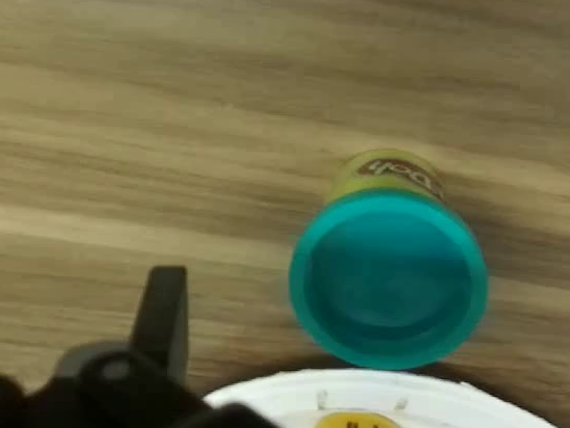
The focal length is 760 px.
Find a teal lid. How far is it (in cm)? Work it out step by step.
Pixel: (386, 274)
Edges: (290, 279), (486, 279)
Size in the image = 486 − 290 = 196 px
Actual size ≈ 5.0 cm
Distance from the camera = focal length × actual size ÷ size in the image = 760 × 5.0 ÷ 196 = 19.4 cm
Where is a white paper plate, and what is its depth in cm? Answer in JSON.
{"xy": [465, 427], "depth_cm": 25.0}
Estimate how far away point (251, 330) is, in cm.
27.3
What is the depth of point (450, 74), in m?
0.226
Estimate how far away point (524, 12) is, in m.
0.216
